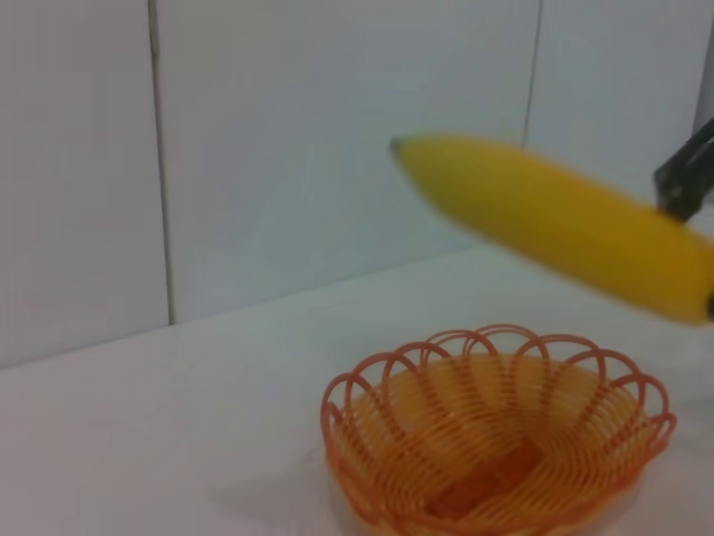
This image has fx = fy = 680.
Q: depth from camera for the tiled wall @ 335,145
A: 52.1 centimeters
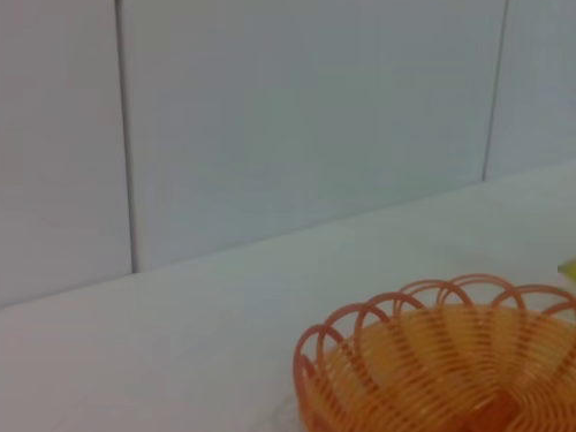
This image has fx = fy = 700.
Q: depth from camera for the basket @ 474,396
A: 34.0 centimeters
